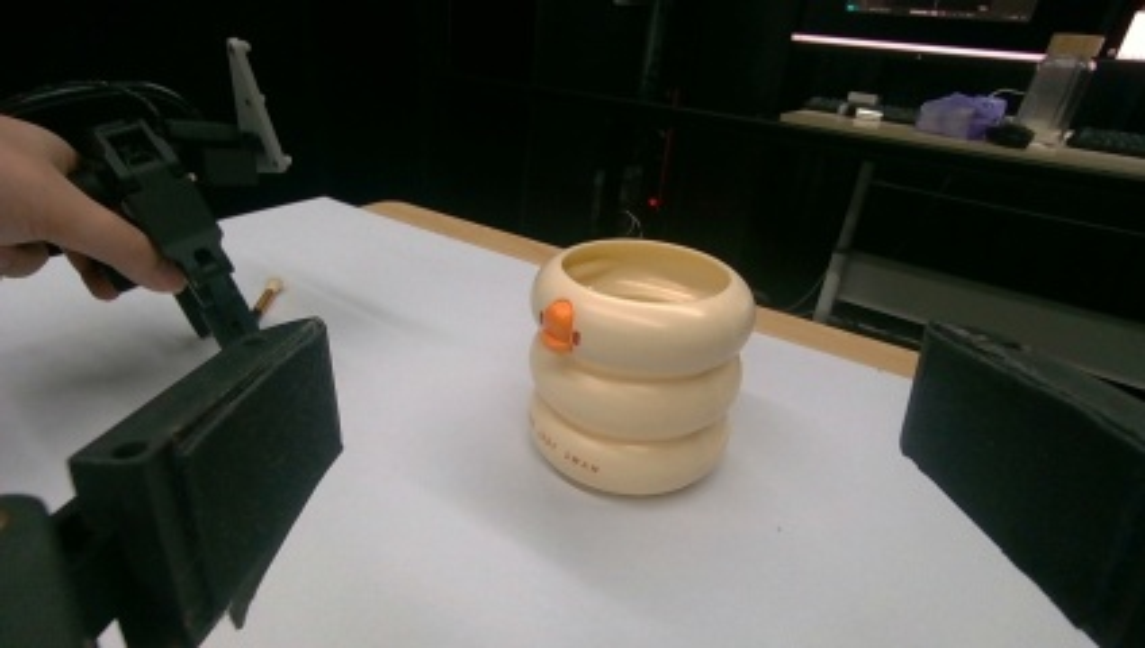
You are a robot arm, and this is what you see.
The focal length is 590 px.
The width across the cup seen at x=635, y=365 works out to 3.8 in.
